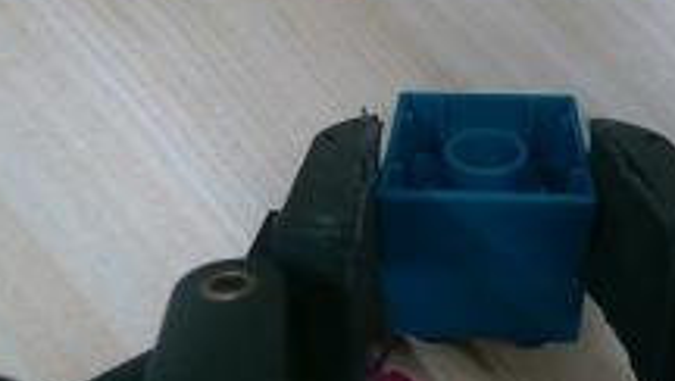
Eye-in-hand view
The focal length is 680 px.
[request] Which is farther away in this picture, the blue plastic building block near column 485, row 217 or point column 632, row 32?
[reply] point column 632, row 32
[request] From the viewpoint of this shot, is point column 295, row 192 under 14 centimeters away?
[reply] Yes
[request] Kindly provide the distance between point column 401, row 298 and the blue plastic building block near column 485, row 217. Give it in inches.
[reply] 0.7
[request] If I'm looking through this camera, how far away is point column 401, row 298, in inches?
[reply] 3.7
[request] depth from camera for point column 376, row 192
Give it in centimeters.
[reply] 8.8
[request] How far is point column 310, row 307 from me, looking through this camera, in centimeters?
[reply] 7.5
